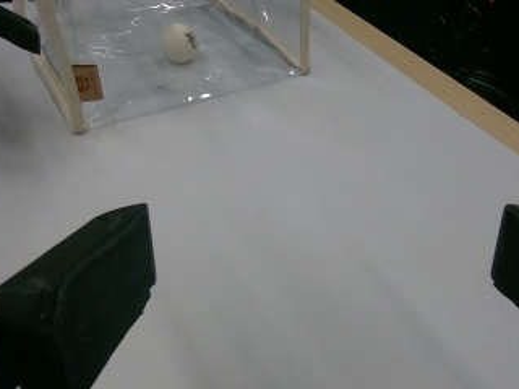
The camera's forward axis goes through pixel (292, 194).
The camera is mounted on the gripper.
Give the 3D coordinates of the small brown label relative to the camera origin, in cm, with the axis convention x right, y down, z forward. (-16.1, -9.1, 27.4)
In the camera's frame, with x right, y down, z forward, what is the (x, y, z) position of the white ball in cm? (-12.3, -16.4, 37.4)
